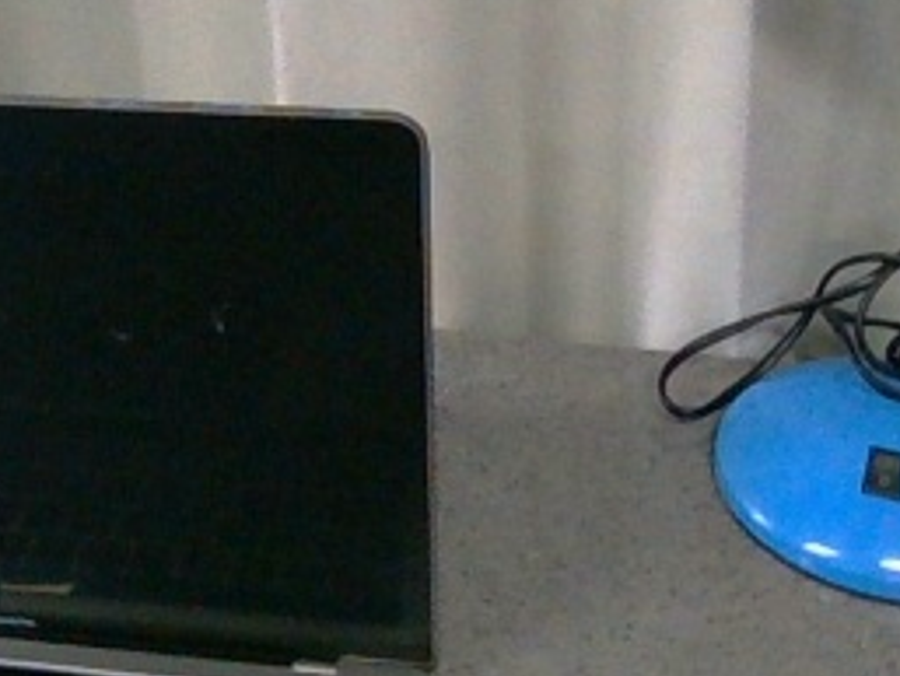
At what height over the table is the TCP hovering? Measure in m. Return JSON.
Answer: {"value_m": 0.303}
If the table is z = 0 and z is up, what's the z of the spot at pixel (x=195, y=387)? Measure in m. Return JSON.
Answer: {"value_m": 0.130}
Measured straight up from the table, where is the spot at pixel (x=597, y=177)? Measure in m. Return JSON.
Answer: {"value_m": 0.072}
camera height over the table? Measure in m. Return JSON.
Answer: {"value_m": 0.372}
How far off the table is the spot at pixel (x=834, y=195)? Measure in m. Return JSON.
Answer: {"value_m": 0.078}
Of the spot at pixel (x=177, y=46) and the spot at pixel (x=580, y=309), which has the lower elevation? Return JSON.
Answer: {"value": "spot at pixel (x=580, y=309)"}
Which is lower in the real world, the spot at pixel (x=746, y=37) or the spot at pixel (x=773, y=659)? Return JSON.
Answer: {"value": "spot at pixel (x=773, y=659)"}
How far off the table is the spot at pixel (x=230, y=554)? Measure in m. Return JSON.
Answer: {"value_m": 0.060}
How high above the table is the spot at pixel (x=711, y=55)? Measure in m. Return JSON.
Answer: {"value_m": 0.152}
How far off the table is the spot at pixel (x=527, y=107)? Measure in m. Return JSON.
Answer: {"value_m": 0.103}
